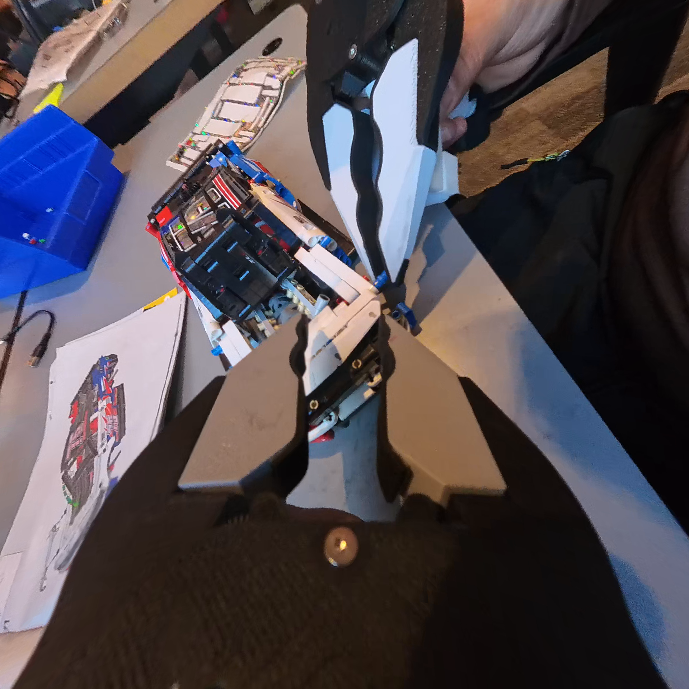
Along the camera's viewing axis, the spot at x=567, y=139 is 91.7 cm out.
The z-distance from the camera to the spot at x=168, y=156 is 43.0 cm.
Depth-wise, the spot at x=681, y=74 exceeds the spot at x=420, y=207 by 69.8 cm.
